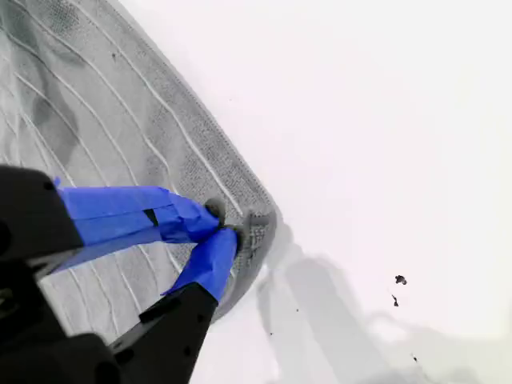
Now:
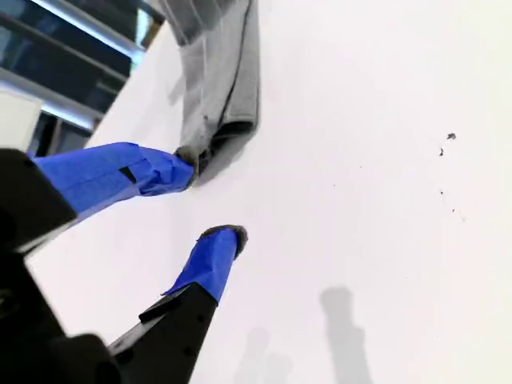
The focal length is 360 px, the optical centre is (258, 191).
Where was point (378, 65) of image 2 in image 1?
[280, 174]
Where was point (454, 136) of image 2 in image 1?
[403, 280]
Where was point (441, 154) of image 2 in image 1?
[395, 304]
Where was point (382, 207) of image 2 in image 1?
[346, 367]
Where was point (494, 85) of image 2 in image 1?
[432, 217]
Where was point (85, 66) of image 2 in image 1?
out of view
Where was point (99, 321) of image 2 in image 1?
out of view
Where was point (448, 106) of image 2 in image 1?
[384, 240]
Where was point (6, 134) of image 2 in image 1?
out of view
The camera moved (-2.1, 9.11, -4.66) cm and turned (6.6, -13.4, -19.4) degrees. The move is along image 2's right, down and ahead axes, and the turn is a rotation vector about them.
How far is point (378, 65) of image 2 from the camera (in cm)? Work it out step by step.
In image 1: (280, 174)
Lens distortion: small
Without the rotation = (280, 174) rotated by (-6.6, 13.4, 19.4) degrees = (363, 238)
Disparity in y = 238 - 65 = 173 px
Pixels from centre = 238 - 191 = 47 px
Depth = (focal length * move down - pixels from centre * move ahead) / disparity = (360 * 9.11 - 47 * (-4.66)) / 173 = (3279.6 - (-219.02)) / 173 = 3498.62 / 173 = 20.2 cm
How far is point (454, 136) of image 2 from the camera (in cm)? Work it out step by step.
In image 1: (403, 280)
Lens distortion: small
Without the rotation = (403, 280) rotated by (-6.6, 13.4, 19.4) degrees = (467, 407)
Disparity in y = 407 - 136 = 271 px
Pixels from centre = 407 - 191 = 216 px
Depth = (focal length * move down - pixels from centre * move ahead) / disparity = (360 * 9.11 - 216 * (-4.66)) / 271 = (3279.6 - (-1006.56)) / 271 = 4286.16 / 271 = 15.8 cm
